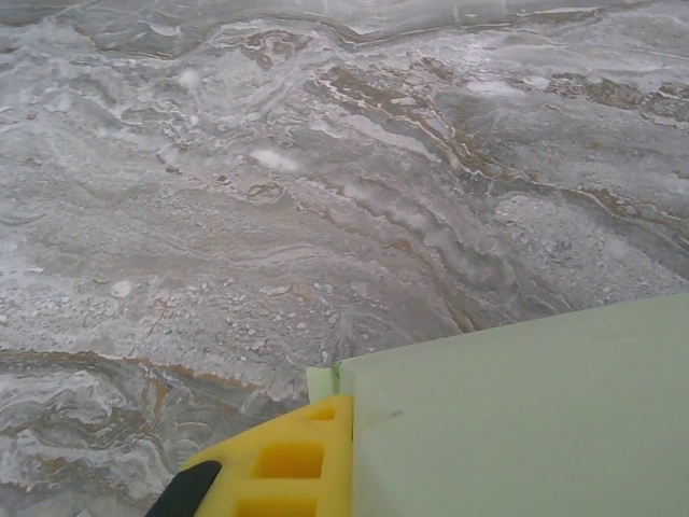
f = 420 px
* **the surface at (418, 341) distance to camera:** 20.1 centimeters
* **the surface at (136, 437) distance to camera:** 18.5 centimeters
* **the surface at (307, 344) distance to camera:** 20.3 centimeters
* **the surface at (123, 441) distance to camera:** 18.4 centimeters
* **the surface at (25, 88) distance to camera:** 31.2 centimeters
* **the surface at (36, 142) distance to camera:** 28.2 centimeters
